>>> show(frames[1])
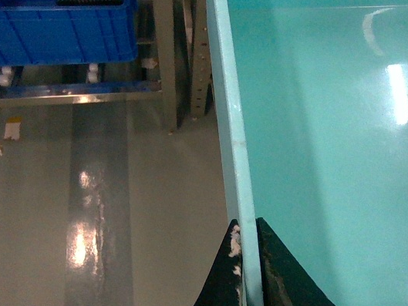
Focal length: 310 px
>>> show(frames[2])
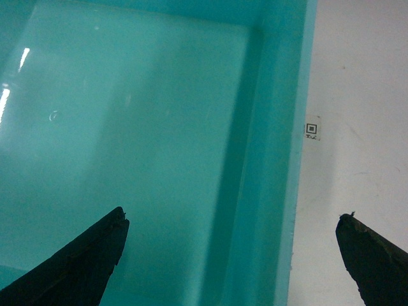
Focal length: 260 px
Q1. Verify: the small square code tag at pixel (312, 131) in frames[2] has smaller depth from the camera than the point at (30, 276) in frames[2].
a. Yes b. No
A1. b. No

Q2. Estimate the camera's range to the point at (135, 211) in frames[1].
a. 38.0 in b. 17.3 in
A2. a. 38.0 in

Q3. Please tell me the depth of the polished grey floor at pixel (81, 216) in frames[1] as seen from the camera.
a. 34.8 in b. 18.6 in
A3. a. 34.8 in

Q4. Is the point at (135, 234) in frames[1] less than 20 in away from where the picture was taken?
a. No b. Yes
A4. a. No

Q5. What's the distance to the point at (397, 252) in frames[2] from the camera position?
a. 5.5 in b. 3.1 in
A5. b. 3.1 in

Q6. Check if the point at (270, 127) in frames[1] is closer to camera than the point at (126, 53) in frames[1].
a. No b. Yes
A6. b. Yes

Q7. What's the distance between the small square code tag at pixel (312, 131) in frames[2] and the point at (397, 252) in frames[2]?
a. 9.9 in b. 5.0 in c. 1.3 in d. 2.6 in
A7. b. 5.0 in

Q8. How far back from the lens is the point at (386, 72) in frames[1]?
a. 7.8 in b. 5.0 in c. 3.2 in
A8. a. 7.8 in

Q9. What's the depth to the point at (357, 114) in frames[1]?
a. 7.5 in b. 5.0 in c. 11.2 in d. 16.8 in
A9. a. 7.5 in

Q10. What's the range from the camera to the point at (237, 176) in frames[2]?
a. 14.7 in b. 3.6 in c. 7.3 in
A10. c. 7.3 in

